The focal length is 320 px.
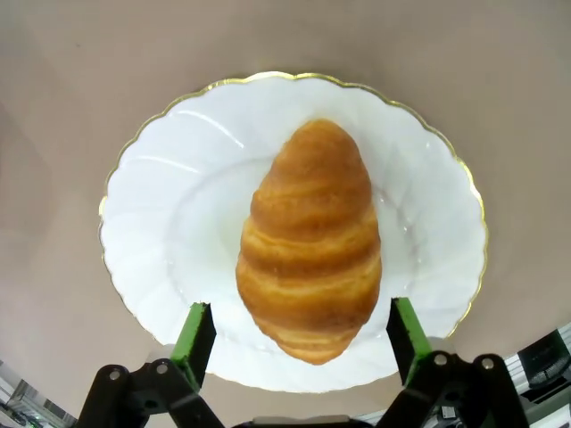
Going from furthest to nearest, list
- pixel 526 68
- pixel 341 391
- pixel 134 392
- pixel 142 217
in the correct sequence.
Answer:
pixel 341 391 → pixel 142 217 → pixel 526 68 → pixel 134 392

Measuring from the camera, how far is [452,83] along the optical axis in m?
0.121

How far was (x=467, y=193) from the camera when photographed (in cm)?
13.3

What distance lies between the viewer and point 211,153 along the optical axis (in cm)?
14.0

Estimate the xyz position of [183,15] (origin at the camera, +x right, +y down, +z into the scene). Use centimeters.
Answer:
(-4.6, -9.1, 11.8)

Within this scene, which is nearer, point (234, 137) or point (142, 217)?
point (234, 137)

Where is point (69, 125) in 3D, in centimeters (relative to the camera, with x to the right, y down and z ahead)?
(-12.3, -5.4, 14.8)

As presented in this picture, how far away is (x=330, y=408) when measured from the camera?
27.5 cm

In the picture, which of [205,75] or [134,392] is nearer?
[134,392]

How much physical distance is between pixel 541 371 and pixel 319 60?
0.487 metres

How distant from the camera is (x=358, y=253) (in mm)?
125

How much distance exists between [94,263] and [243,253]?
0.431 feet

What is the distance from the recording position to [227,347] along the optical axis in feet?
0.704

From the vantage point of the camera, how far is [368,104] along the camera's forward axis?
4.72 inches

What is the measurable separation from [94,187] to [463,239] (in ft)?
0.685

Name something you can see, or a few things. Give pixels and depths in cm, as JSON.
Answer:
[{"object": "bread", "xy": [310, 241], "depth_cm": 12.2}, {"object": "white plate", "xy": [161, 232], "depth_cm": 16.7}]

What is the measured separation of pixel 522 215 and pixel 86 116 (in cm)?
25.0

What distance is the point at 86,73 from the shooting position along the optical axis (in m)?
0.133
